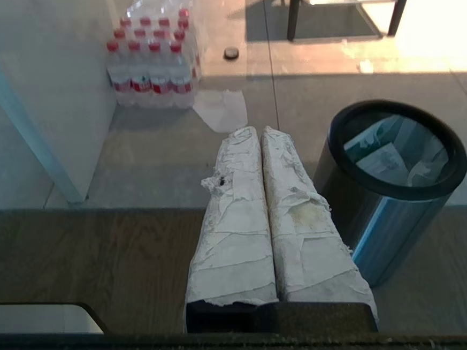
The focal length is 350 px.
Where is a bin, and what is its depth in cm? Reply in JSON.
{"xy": [393, 189], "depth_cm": 50.5}
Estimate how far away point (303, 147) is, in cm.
102.0
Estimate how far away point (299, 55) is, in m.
1.311
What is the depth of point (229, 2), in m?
1.606
